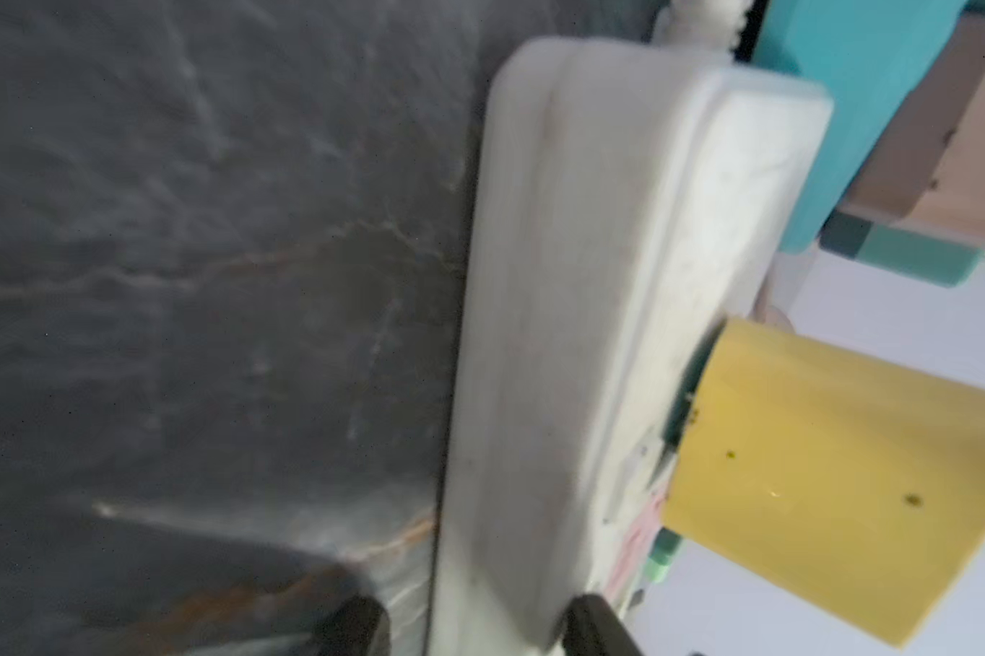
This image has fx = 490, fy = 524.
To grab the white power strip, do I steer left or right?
right
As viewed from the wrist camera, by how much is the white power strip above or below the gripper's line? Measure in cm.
up: 8.2
